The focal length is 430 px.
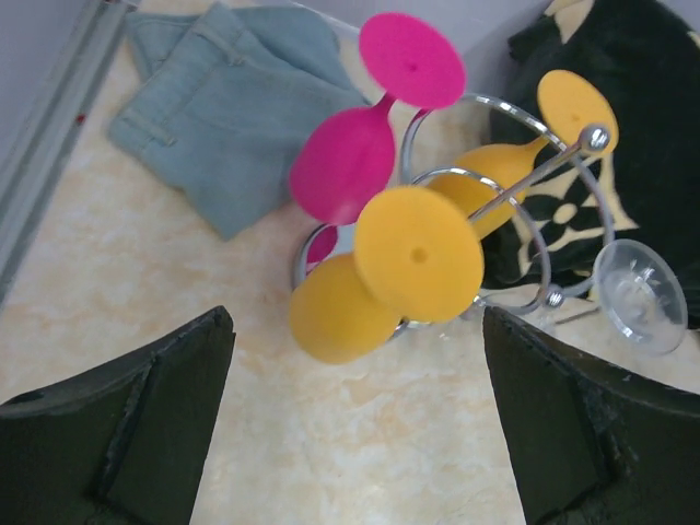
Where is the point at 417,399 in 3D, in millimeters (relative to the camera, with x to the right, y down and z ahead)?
(66, 145, 454)

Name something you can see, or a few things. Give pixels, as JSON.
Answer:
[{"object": "wine glass rack", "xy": [593, 138]}, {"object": "yellow wine glass", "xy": [422, 253]}]

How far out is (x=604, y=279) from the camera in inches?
9.38

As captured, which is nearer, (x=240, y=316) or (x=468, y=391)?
(x=240, y=316)

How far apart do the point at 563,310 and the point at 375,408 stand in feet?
0.99

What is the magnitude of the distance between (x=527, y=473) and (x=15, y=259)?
1.406 feet

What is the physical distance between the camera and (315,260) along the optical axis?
0.45 m

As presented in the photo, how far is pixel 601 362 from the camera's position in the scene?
0.10 meters

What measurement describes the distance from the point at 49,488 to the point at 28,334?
0.36 metres

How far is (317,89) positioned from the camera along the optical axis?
0.48 m

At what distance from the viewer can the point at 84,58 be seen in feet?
1.52

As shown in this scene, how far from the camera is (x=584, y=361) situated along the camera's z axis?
94 mm

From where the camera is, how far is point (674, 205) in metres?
0.45

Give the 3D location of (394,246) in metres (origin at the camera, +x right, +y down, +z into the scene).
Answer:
(0.020, -0.008, 0.218)

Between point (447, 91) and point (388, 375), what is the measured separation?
0.29 metres

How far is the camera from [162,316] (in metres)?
0.39

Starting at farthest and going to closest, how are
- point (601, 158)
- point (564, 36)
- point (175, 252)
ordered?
point (564, 36) > point (601, 158) > point (175, 252)

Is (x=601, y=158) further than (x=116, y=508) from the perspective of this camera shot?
Yes
